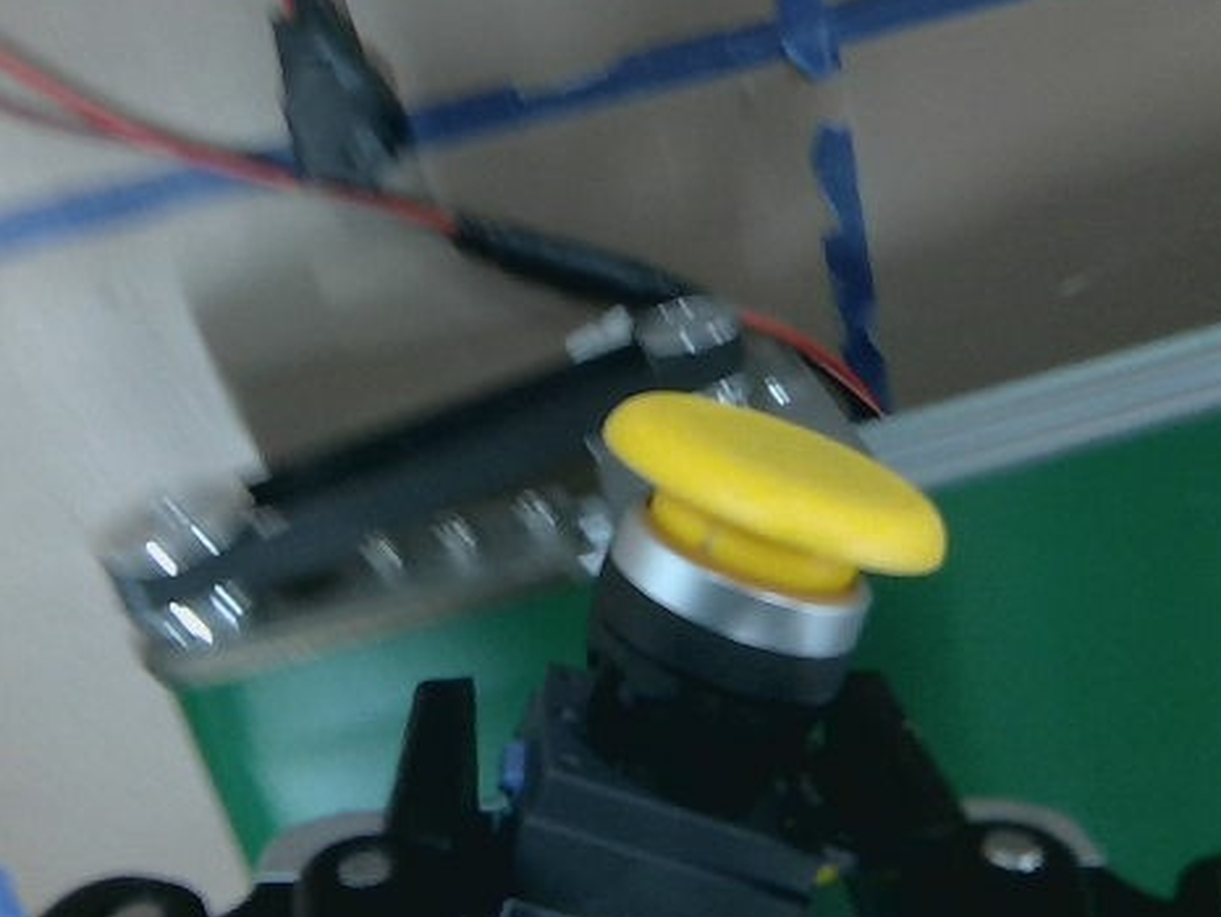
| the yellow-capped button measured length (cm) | 4.0 |
